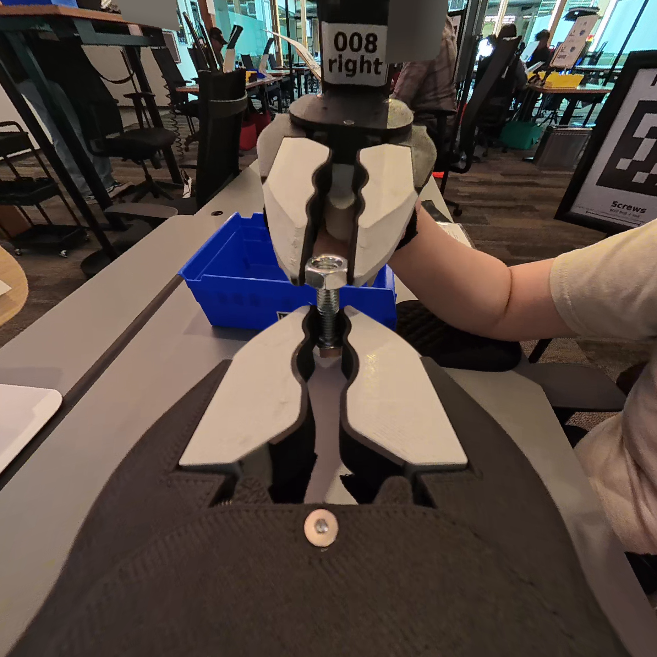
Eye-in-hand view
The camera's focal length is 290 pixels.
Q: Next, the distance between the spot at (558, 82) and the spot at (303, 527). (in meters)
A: ~5.02 meters
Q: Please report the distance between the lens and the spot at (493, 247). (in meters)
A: ~2.04 meters
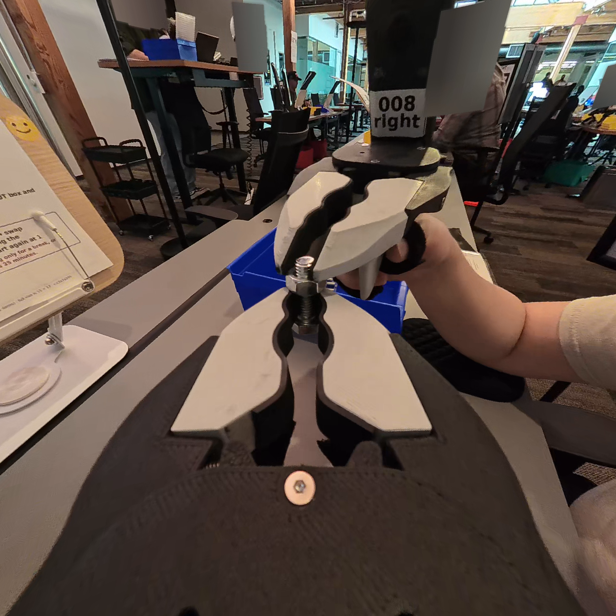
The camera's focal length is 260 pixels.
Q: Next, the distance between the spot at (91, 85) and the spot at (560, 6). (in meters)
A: ~7.58 meters
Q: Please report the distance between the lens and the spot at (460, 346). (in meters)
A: ~0.36 meters
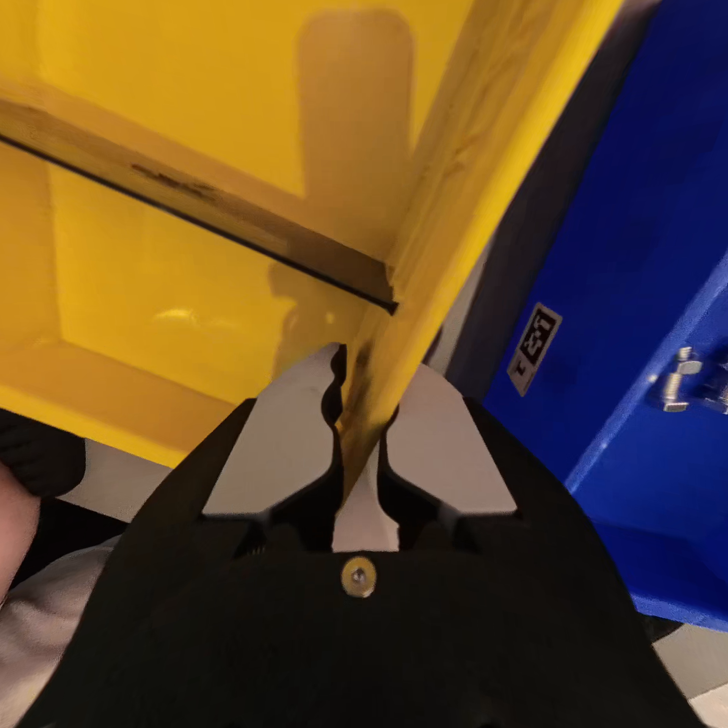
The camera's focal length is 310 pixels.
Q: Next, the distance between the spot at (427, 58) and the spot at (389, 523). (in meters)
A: ~0.29 meters
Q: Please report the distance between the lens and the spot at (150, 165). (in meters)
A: ~0.15 meters
